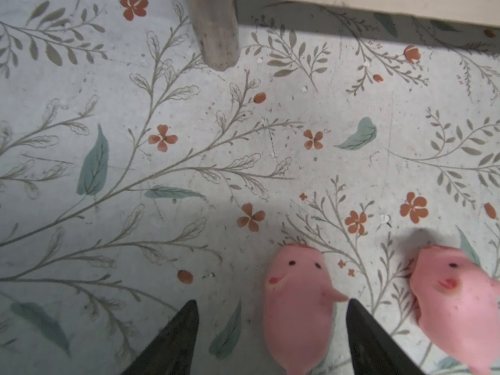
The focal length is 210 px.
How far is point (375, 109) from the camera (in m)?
0.130
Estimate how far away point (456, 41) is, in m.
0.143
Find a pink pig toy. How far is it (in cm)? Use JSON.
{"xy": [456, 292], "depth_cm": 8.9}
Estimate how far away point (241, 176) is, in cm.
11.7
